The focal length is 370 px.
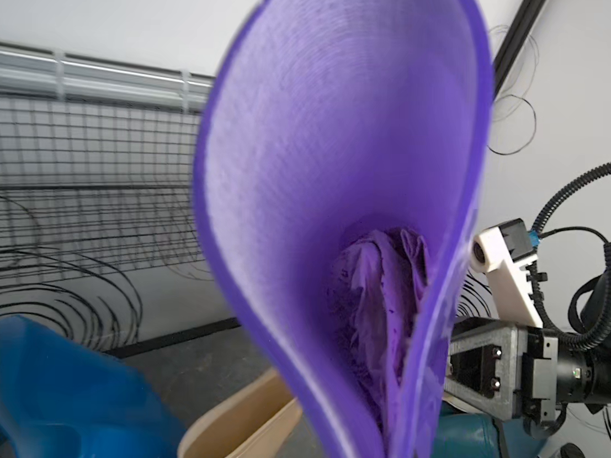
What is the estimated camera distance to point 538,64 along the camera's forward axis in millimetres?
661

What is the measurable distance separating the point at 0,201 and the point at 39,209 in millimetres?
34

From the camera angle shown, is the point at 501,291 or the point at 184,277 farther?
the point at 184,277

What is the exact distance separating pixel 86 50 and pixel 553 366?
51.5 centimetres

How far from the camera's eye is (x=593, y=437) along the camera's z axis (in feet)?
1.987

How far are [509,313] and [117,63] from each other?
17.61 inches

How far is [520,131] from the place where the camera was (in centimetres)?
70.1

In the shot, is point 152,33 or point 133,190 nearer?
point 152,33

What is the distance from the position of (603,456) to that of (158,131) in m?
0.911

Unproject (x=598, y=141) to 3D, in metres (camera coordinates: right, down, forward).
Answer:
(0.526, -0.150, 0.575)

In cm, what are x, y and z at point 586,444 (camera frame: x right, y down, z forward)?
(55.3, 40.1, 61.6)

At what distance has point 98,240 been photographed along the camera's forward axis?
1.922 feet

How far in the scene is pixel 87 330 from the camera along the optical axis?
659 mm

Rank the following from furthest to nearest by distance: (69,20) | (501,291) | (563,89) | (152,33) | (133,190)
1. (563,89)
2. (133,190)
3. (152,33)
4. (69,20)
5. (501,291)

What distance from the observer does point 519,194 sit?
71.1cm

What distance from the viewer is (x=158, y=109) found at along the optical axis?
0.480 m

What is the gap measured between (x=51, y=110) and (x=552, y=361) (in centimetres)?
51.1

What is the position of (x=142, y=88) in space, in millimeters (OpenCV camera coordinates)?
(-166, -140, 449)

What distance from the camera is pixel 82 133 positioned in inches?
18.91

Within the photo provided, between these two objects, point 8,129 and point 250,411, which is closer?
point 250,411

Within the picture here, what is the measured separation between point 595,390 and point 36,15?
58.8 cm

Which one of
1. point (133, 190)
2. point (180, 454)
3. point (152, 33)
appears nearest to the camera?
point (180, 454)

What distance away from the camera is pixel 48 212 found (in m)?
0.537
